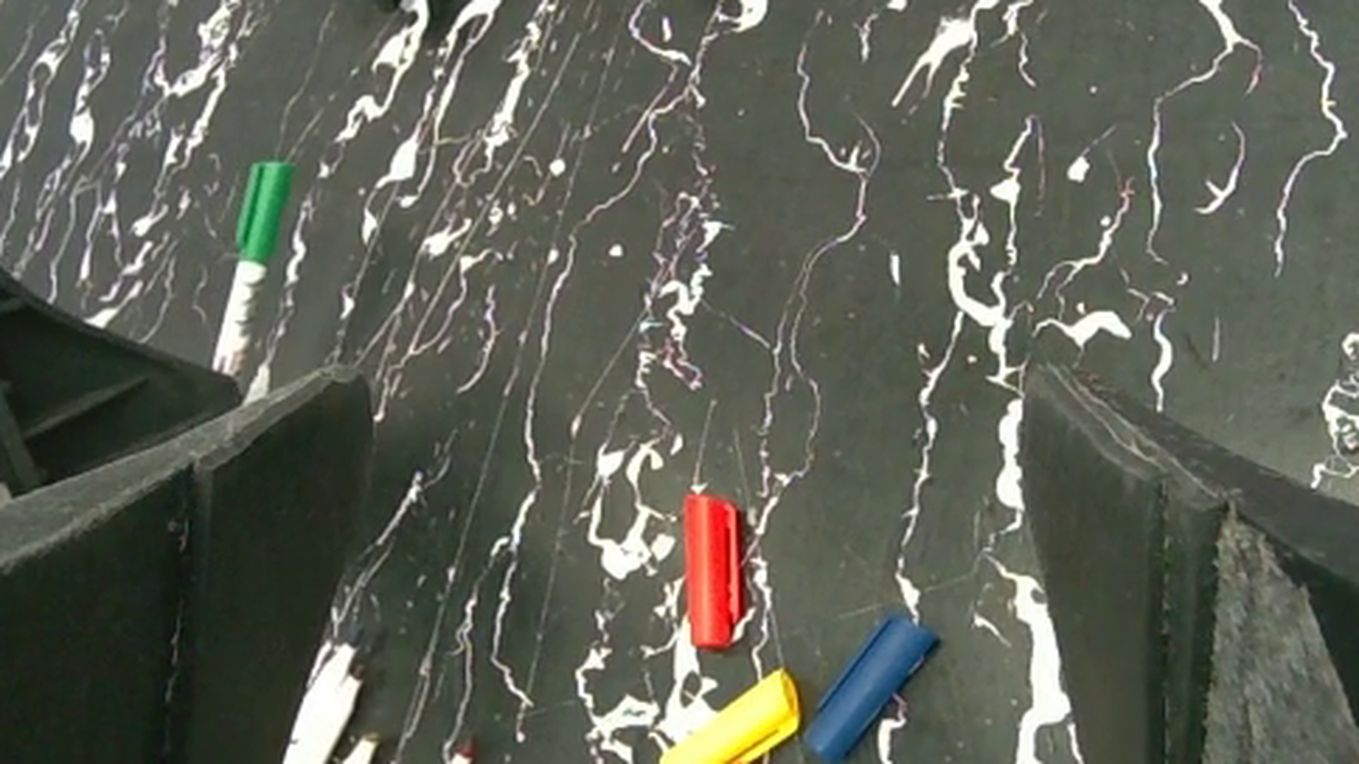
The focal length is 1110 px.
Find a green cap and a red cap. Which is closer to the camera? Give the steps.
Green cap: at (268, 189), depth: about 41.8 cm
Red cap: at (711, 521), depth: about 31.2 cm
Depths: 31.2 < 41.8
Closer to the camera: red cap
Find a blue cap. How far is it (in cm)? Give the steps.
Pixel: (899, 644)
Edge pixels: (817, 750), (916, 624)
Apparent size = sqrt((916 - 817)^2 + (750 - 624)^2) = 160 px
Actual size: about 4.0 cm
Depth = focal length * actual size / apparent size = 1110 * 4.0 / 160 = 27.8 cm
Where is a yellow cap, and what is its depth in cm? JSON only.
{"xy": [756, 723], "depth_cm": 28.4}
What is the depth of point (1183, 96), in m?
0.308
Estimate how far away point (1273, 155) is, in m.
0.291
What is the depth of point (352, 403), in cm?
13.9
